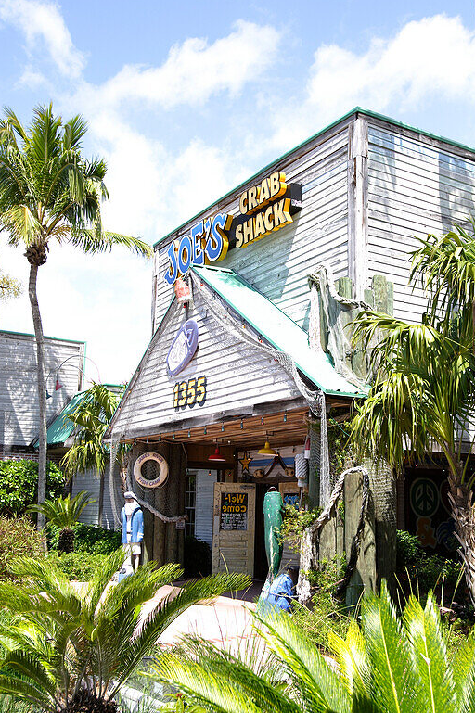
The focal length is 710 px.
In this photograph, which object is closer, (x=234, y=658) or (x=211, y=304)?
(x=234, y=658)

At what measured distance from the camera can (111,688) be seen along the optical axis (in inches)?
214

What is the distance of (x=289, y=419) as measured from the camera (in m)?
11.0

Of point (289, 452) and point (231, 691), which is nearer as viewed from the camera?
point (231, 691)

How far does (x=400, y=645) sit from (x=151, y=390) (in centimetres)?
962

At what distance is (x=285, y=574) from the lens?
8.49m

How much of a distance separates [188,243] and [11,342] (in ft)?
33.9

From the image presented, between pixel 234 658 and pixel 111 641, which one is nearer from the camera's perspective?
pixel 234 658

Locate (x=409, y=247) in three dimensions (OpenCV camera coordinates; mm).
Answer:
(2578, -1638, 10571)

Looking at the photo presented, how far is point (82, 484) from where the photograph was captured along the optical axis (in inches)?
770

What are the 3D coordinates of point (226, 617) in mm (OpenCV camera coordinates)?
(-138, 3414, 9233)

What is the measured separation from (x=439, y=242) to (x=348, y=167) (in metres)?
3.33

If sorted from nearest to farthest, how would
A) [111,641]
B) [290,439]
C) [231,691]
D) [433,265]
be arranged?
[231,691]
[111,641]
[433,265]
[290,439]

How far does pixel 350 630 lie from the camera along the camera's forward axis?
166 inches

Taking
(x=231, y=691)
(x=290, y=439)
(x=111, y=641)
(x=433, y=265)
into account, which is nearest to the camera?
(x=231, y=691)

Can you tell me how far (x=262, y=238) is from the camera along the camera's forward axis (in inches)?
497

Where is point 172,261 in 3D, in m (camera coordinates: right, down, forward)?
(-1.29, -1.90, 14.32)

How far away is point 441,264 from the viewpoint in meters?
7.34

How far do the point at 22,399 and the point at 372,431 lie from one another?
16731mm

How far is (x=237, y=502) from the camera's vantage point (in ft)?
46.4

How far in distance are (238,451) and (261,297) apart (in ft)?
14.3

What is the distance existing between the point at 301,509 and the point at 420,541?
4.15 metres

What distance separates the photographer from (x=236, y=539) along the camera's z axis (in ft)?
46.2
